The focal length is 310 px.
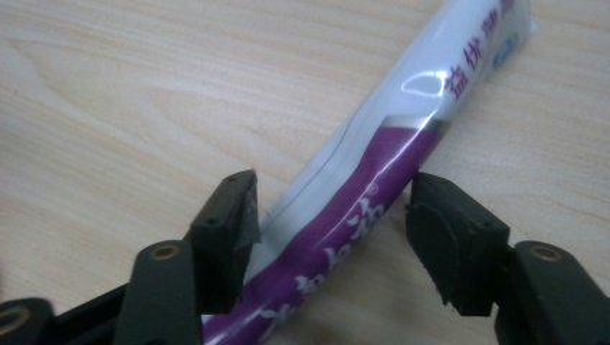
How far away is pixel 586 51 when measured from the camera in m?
0.119

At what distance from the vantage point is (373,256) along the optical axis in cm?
12.2

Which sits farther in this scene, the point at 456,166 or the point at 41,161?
the point at 41,161

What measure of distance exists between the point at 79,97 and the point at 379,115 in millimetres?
146

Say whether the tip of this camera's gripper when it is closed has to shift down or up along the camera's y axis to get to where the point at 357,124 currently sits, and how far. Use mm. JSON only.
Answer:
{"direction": "up", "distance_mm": 21}

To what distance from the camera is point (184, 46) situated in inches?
5.78

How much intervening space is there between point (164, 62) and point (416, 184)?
0.127 metres

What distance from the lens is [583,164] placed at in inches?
4.52

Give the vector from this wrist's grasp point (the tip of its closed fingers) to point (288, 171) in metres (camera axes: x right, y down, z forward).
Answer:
(-0.016, -0.007, 0.019)

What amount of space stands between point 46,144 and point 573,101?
0.231 metres

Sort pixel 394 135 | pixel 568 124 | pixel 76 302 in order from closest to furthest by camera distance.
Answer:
pixel 394 135 → pixel 568 124 → pixel 76 302

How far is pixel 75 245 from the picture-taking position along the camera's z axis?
0.142 meters

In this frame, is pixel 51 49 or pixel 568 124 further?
pixel 51 49

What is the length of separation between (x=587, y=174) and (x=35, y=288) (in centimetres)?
23.5

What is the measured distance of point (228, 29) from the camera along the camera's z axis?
14.4cm

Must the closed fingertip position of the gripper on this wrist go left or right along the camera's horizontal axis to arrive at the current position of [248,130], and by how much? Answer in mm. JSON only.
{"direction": "left", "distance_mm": 33}

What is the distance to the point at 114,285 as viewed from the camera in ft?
0.449

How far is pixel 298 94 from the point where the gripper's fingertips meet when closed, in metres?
0.048

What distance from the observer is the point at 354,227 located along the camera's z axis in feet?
0.304

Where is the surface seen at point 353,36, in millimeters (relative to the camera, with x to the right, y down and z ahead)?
(21, -59, 135)

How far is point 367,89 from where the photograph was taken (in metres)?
0.131

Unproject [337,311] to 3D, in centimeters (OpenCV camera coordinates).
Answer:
(1.3, 5.4, 12.2)

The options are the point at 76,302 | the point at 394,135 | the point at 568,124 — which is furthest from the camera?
the point at 76,302

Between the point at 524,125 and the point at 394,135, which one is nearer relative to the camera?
the point at 394,135

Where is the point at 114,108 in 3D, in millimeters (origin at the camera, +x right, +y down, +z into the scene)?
(-91, -30, 148)

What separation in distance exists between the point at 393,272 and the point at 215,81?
0.367 feet
